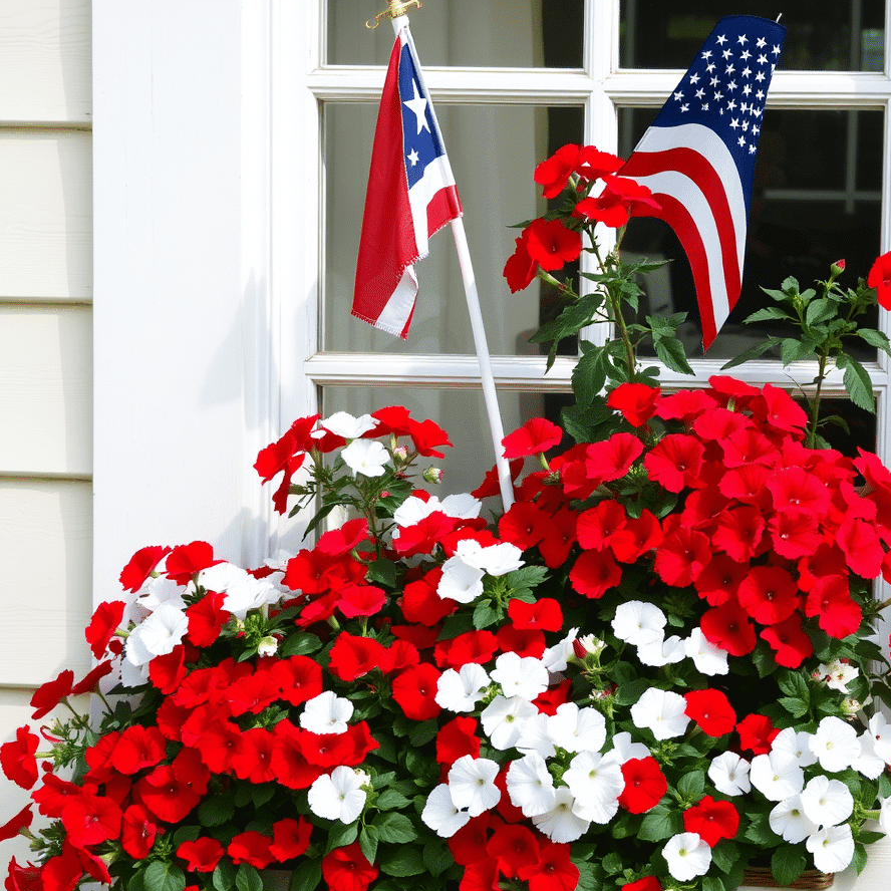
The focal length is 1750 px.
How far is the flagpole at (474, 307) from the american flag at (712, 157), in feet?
0.8 feet
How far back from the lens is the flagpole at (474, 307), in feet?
5.3 feet
